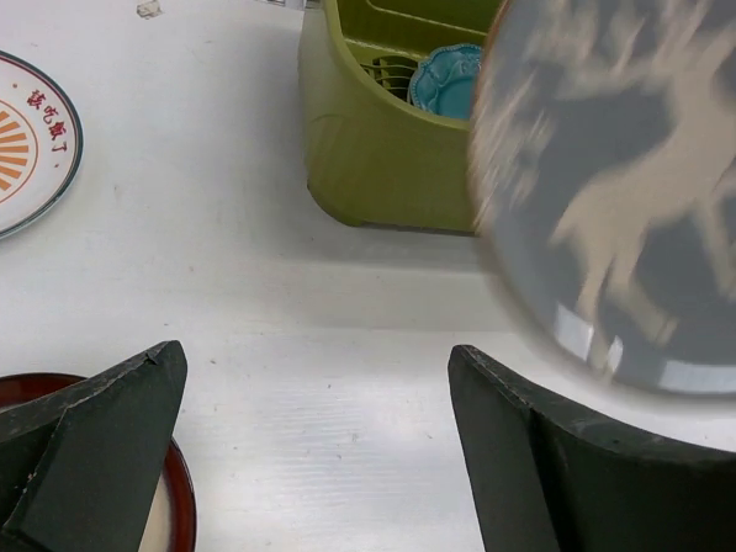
### Q: lateral offset of the grey reindeer plate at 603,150 from the end effector's fingertips. [centimeters] Number only. Count left as positive.
-9.6

### How much farther forward along the tool axis is the olive-green plastic bin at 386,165 than the fingertips? [centimeters] Number only.
22.9

### Which way must you shift to be aligned with the white deer at 633,197: left or right?
right

### Left or right of the gripper: the olive-green plastic bin?
right

### From the tips of the fingers, how far forward along the approach axis is the white deer at 633,197? [centimeters] Number only.
5.2

